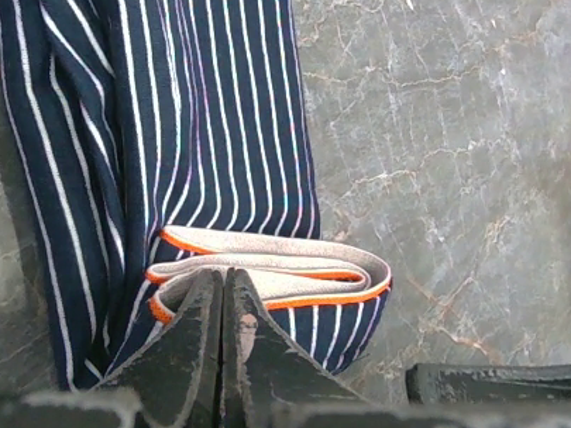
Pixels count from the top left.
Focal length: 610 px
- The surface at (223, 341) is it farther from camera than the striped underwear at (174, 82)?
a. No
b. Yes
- a
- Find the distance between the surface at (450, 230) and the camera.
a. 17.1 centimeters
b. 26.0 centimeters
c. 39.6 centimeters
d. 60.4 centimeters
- b
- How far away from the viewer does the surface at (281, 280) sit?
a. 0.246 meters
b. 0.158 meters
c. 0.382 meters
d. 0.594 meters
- b
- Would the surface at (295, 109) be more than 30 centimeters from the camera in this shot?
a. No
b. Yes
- a
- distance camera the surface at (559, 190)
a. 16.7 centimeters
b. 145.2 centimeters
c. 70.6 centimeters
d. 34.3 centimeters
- d
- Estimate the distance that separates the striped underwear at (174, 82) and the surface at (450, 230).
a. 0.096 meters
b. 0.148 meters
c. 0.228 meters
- b
